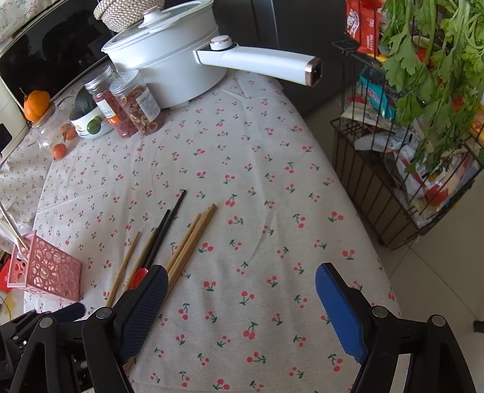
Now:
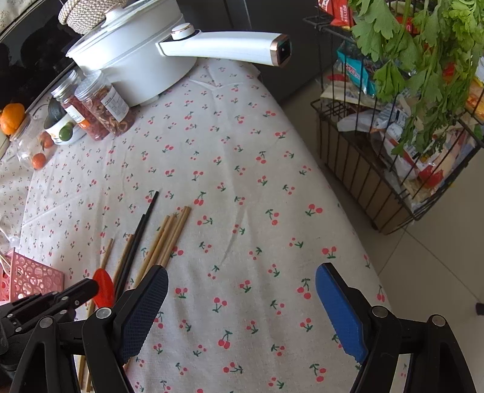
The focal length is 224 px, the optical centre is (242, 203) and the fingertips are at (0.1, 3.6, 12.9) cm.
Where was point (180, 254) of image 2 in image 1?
[210, 250]
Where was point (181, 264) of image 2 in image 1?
[210, 259]
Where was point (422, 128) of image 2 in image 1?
[432, 150]
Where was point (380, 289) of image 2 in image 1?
[391, 290]
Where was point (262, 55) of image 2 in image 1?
[296, 75]
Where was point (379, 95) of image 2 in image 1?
[398, 120]
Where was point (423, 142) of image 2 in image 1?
[432, 162]
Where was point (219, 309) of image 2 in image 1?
[246, 302]
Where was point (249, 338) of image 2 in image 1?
[273, 328]
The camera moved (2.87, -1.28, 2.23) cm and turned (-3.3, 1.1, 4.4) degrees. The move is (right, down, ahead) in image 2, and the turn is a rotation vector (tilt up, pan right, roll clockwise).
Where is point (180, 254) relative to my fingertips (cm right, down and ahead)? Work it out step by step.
Match in image 1: (210, 250)
Lens distortion: too large to triangulate
Depth by eye: about 22.8 cm
Right of the camera: about -6.7 cm
Down from the camera: about 5.5 cm
Offset = (right, down, depth) - fingertips = (-6.7, 5.5, 22.8) - (0.1, 3.6, 12.9) = (-6.8, 1.9, 9.9) cm
Between the fingers? no
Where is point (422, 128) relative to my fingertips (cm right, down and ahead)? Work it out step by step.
Match in image 1: (432, 150)
Lens distortion: too large to triangulate
Depth by eye: about 16.0 cm
Right of the camera: about 17.9 cm
Down from the camera: about -7.6 cm
Offset = (right, down, depth) - fingertips = (17.9, -7.6, 16.0) - (0.1, 3.6, 12.9) = (17.8, -11.2, 3.1) cm
Between the fingers? no
